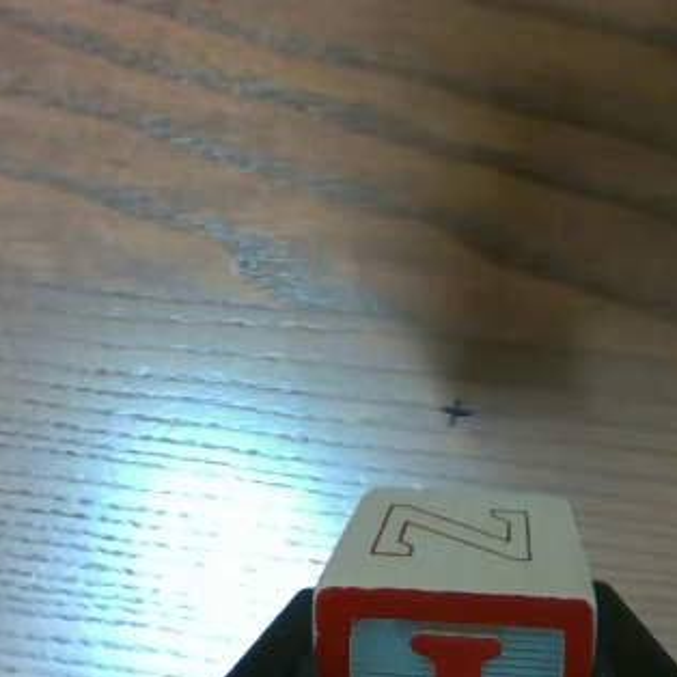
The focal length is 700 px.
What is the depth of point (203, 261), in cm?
13.7
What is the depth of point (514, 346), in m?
0.142
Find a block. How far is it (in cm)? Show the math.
Location: (453, 604)
Edges: (315, 632), (593, 632)
Span in the image = 593 − 315 = 278 px
Real span ≈ 2.9 cm
Depth = focal length × real span ÷ span in the image = 700 × 2.9 ÷ 278 = 7.3 cm
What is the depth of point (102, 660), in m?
0.156
